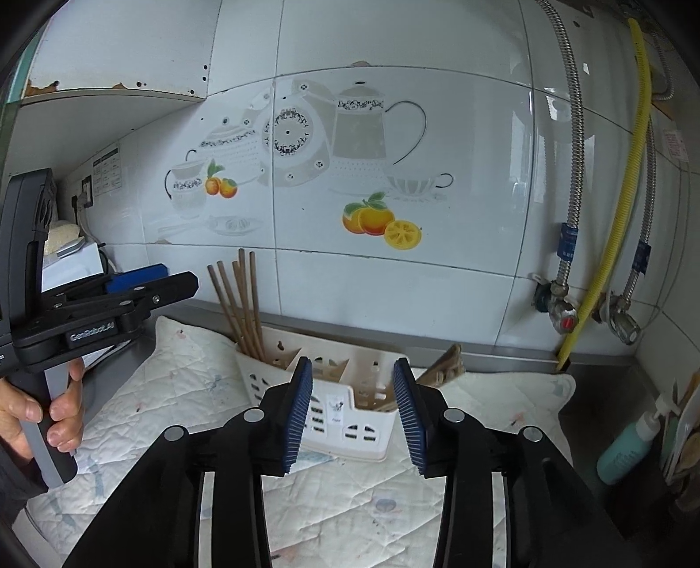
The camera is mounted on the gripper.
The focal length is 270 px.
what is distance between point x=265, y=354 and point x=156, y=115
Give it in m.
0.444 metres
How far is point x=330, y=326 from where the picture was taken in m?
0.399 metres
how about point x=265, y=354, is it farther than 0.2 metres from the camera
Return a boolean.
true
How far from the camera would you say point x=434, y=474 is in m?
0.065 metres
For this image, is point x=281, y=297 less than 0.85 metres away from the camera? Return a boolean.
true
Give the depth of point x=483, y=397 relative to the camera. Give it in m.
0.343 metres
For this image, is point x=156, y=115 less than 0.2 metres away from the camera? Return a boolean.
false
Looking at this photo, what's the depth of point x=441, y=214 in m?
0.306 metres
